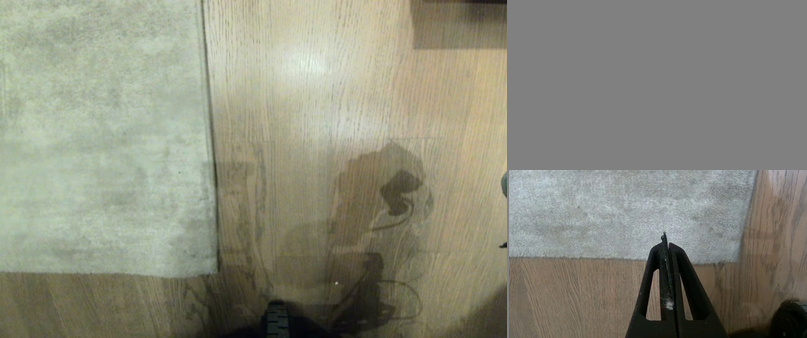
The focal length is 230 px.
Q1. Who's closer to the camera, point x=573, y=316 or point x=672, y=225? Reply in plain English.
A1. Between point x=672, y=225 and point x=573, y=316, the nearer to the camera turns out to be point x=672, y=225.

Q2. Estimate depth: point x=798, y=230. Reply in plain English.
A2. Seen from the camera, point x=798, y=230 lies at a depth of 0.484 m.

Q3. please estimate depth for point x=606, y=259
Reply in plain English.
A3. Seen from the camera, point x=606, y=259 lies at a depth of 0.498 m.

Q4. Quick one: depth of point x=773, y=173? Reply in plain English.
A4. In this image, the depth of point x=773, y=173 is roughly 0.442 m.

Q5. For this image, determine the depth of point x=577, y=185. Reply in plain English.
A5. The camera depth at point x=577, y=185 is 0.430 m.

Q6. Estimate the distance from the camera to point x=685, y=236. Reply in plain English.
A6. The distance from the camera to point x=685, y=236 is 0.463 m.

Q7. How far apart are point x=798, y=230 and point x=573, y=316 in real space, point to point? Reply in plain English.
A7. The segment joining point x=798, y=230 and point x=573, y=316 has a length of 0.551 m.

